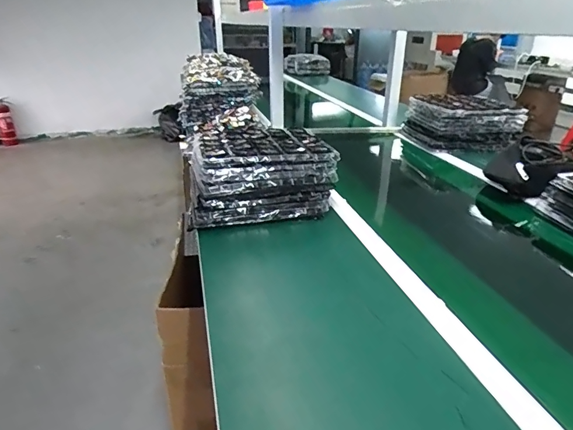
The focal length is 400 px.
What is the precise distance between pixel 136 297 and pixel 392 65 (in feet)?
4.054

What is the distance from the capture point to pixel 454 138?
122.5cm

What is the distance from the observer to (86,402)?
1.263 meters

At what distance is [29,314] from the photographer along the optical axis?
4.806 ft

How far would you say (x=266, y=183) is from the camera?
79.5 cm

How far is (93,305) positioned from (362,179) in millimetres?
1095

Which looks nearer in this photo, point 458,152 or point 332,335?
point 332,335

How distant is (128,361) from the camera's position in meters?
1.341

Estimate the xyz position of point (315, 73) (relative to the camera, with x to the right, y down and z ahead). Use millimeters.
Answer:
(193, -927, 2639)

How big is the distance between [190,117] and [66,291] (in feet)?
2.557

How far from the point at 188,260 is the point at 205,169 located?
29.11 inches

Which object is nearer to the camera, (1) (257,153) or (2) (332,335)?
(2) (332,335)

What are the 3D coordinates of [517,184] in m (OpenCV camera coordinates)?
(0.524, -0.068, 0.915)

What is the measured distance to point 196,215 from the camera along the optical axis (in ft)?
2.569

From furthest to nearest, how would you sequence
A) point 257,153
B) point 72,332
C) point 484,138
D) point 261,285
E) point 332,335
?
point 72,332 > point 484,138 > point 257,153 > point 261,285 > point 332,335

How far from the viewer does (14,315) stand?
58.31 inches

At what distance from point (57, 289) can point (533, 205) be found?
60.62 inches

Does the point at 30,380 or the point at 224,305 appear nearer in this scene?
the point at 224,305

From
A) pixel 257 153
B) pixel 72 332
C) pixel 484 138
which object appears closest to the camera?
pixel 257 153

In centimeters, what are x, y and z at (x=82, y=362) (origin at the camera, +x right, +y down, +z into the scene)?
(-67.2, 48.5, 132.7)

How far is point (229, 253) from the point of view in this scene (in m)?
0.737

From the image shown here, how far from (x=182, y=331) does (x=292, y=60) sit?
222.5 cm

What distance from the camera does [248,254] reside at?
740mm
